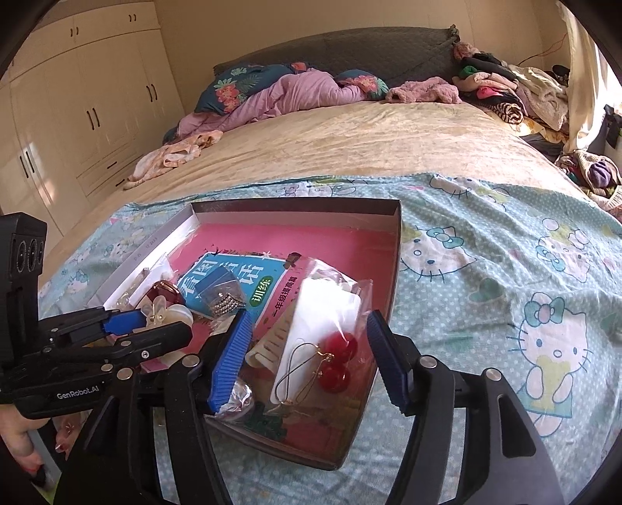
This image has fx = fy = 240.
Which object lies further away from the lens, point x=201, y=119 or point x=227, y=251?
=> Point x=201, y=119
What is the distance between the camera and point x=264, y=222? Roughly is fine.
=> Around 294 millimetres
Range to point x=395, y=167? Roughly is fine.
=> Around 374 millimetres
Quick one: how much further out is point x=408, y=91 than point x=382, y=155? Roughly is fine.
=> Around 535 millimetres
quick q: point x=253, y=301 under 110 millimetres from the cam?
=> No
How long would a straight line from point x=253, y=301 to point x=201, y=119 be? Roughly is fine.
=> Around 1410 millimetres
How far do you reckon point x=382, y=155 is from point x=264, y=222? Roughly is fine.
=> Around 285 millimetres
